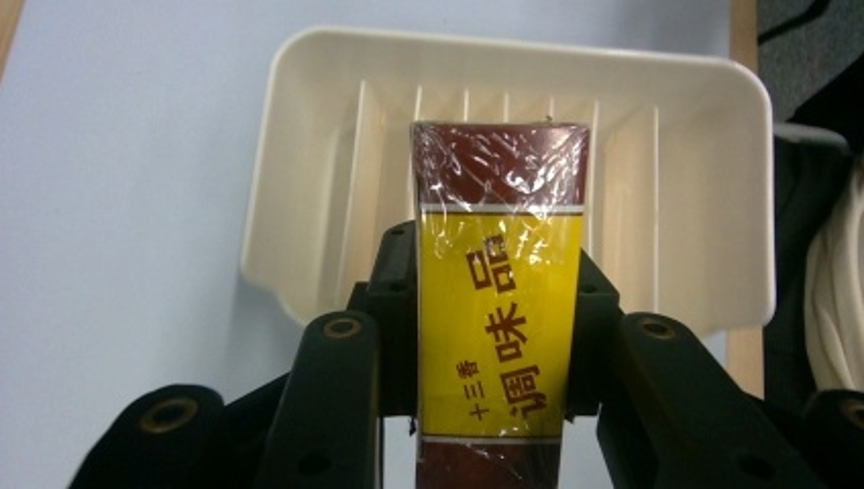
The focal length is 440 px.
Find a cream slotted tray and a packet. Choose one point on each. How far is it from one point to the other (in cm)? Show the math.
Cream slotted tray: pixel (673, 109), depth ≈ 24.3 cm
Packet: pixel (500, 172), depth ≈ 7.1 cm
Offset in the image plane ≈ 13.8 cm
Depth offset = 24.3 - 7.1 = 17.2 cm
Straight-line distance = √(offset in the image plane² + depth offset²) = √(13.8² + 17.2²) = 22.1 cm
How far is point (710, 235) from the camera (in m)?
0.231
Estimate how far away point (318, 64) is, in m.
0.227
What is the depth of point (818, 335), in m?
0.293
